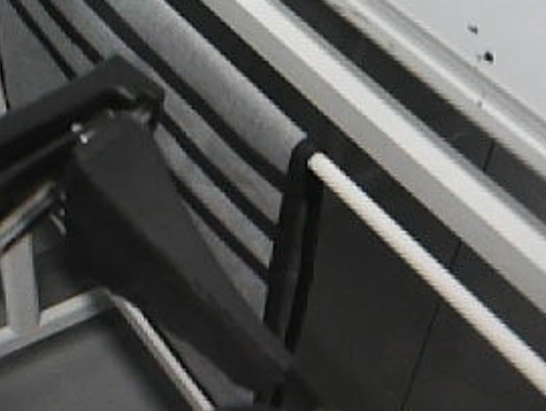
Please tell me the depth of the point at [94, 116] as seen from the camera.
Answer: Maybe 24.1 centimeters.
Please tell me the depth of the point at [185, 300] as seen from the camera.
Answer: Maybe 23.0 centimeters.
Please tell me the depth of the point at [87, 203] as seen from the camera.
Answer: Maybe 23.2 centimeters.
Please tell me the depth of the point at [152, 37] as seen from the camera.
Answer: Maybe 58.9 centimeters.
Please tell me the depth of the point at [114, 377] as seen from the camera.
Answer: Maybe 126.4 centimeters.
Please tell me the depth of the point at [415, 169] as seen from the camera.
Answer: Maybe 42.7 centimeters.
